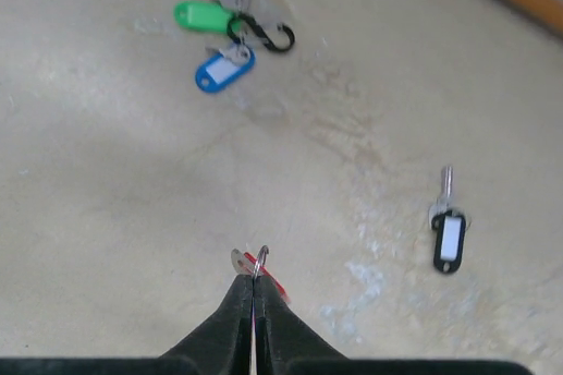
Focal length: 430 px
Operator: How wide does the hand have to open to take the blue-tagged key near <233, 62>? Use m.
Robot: 0.024 meters
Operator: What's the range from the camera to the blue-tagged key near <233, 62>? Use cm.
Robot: 30.7 centimeters
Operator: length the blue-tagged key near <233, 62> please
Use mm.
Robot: 47 millimeters
